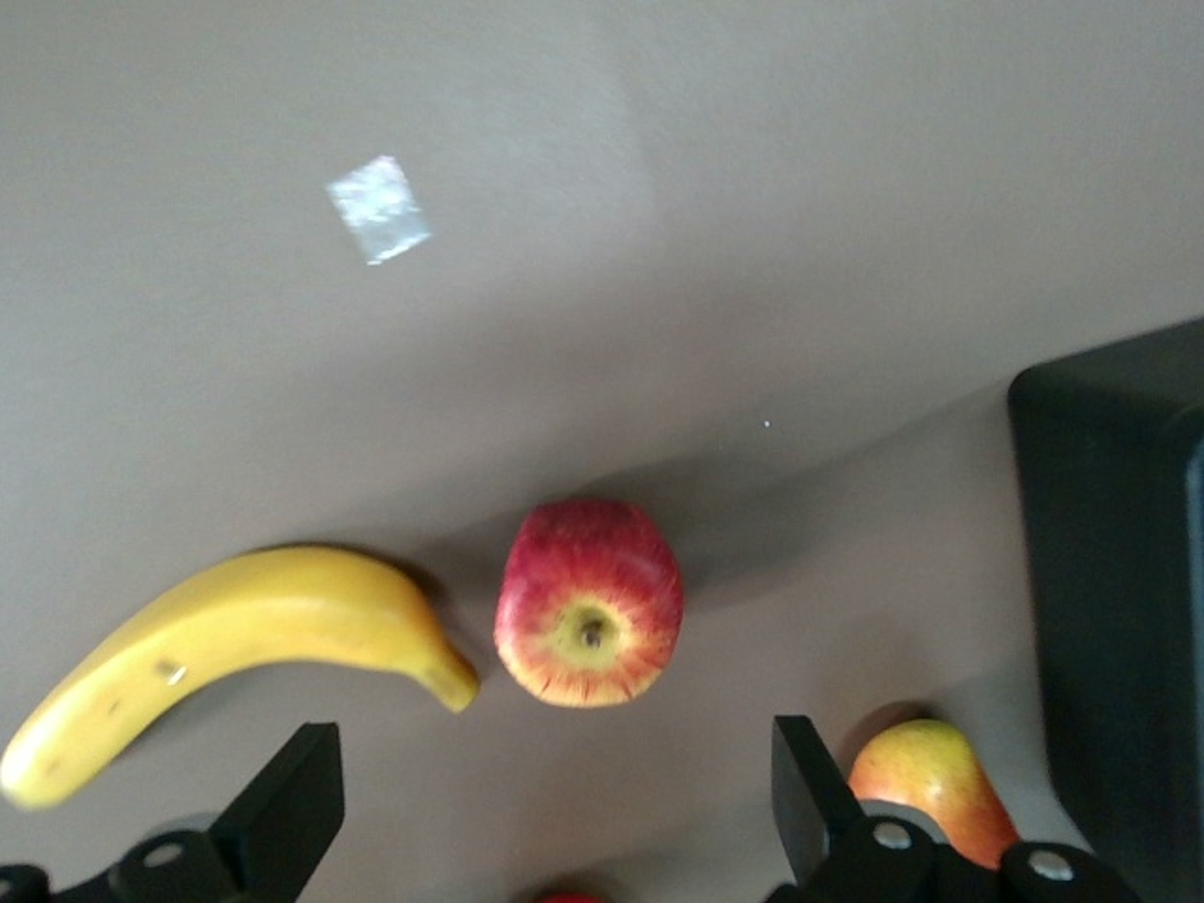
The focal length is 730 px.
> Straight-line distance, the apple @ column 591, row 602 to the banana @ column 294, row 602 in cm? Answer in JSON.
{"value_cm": 11.0}
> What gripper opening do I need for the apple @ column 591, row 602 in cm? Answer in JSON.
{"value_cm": 6.0}
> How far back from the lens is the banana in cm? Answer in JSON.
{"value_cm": 26.0}
